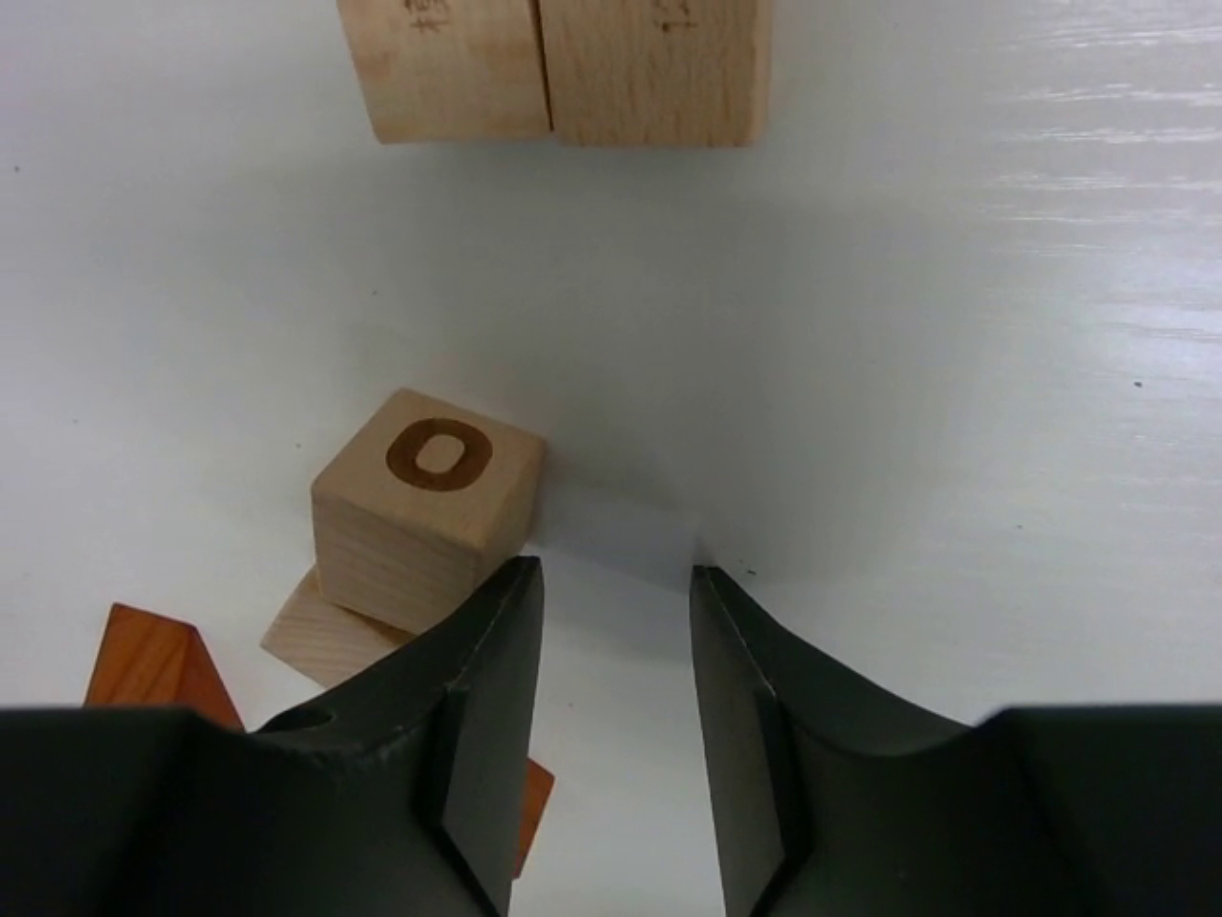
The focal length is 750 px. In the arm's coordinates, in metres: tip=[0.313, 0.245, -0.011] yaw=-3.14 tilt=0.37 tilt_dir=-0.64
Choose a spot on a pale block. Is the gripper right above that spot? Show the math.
Pale block: at (642, 71)
Going straight down, the gripper lands at: (618, 561)
Offset right in the image ≈ 0.008 m
Offset up in the image ≈ 0.092 m
Image right, in the arm's axes = (cos(yaw), sin(yaw)) = (cos(-3.14), sin(-3.14)) = (-1.000, -0.002)
Image up, in the arm's axes = (-sin(yaw), cos(yaw)) = (0.002, -1.000)
Move = offset right × image right + offset up × image up = 0.008 × (-1.000, -0.002) + 0.092 × (0.002, -1.000) = (-0.008, -0.092) m
New position = tip + move = (0.313, 0.245) + (-0.008, -0.092) = (0.305, 0.153) m
Length of the move = √((-0.008)² + (-0.092)²) = 0.092 m
Lined up (within 0.02 m)? 0.092 ≥ 0.02, so no
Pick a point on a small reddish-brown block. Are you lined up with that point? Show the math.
Small reddish-brown block: at (155, 660)
Going straight down, the gripper lands at: (618, 561)
Offset right in the image ≈ -0.140 m
Offset up in the image ≈ -0.070 m
Image right, in the arm's axes = (cos(yaw), sin(yaw)) = (cos(-3.14), sin(-3.14)) = (-1.000, -0.002)
Image up, in the arm's axes = (-sin(yaw), cos(yaw)) = (0.002, -1.000)
Move = offset right × image right + offset up × image up = -0.140 × (-1.000, -0.002) + (-0.070) × (0.002, -1.000) = (0.140, 0.070) m
New position = tip + move = (0.313, 0.245) + (0.140, 0.070) = (0.453, 0.315) m
Length of the move = √(0.140² + 0.070²) = 0.157 m
Lined up (within 0.02 m)? 0.157 ≥ 0.02, so no
